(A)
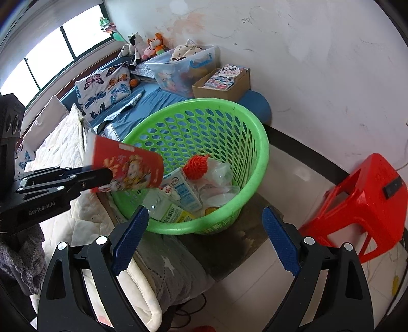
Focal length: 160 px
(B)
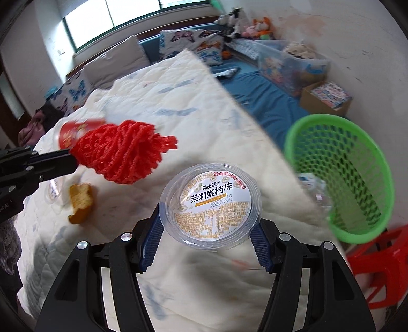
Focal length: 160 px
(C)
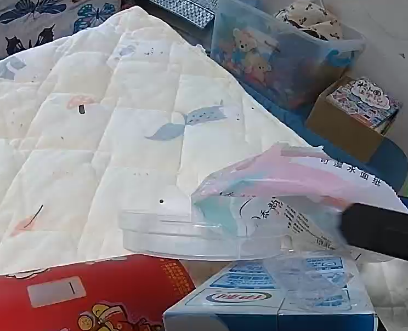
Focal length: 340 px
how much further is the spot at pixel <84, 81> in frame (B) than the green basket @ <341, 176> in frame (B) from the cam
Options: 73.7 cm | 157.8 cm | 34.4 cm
73.7 cm
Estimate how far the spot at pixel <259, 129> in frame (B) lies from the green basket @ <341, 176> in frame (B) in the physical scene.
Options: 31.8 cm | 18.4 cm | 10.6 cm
31.8 cm
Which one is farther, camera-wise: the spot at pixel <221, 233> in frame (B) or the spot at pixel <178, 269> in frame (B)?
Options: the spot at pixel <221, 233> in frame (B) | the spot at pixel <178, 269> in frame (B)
the spot at pixel <178, 269> in frame (B)
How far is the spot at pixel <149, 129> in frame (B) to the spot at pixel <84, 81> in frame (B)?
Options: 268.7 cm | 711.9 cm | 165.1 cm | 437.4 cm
165.1 cm
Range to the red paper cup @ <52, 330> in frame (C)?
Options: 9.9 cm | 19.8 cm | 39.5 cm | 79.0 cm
9.9 cm
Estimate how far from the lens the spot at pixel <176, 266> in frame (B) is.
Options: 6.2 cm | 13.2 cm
13.2 cm
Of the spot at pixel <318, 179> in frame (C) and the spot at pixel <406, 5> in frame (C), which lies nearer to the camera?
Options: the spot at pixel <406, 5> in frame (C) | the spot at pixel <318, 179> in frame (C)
the spot at pixel <318, 179> in frame (C)
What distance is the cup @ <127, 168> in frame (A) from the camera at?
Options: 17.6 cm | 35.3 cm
17.6 cm
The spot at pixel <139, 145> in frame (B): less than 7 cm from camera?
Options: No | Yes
No
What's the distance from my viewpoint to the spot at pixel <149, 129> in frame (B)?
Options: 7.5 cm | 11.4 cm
11.4 cm
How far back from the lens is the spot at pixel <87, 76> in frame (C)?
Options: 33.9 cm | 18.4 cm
33.9 cm
